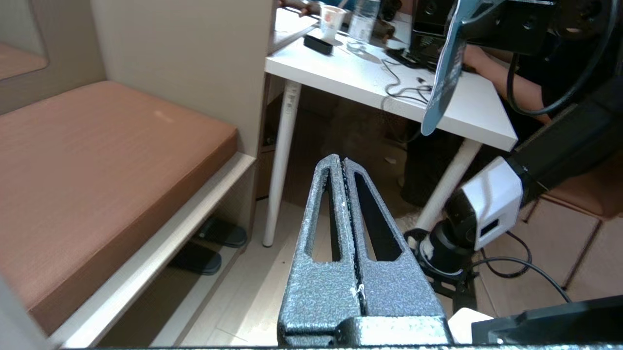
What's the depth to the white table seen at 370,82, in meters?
0.750 m
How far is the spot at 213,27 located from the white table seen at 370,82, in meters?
0.389 m
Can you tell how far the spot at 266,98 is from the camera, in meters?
0.825 m
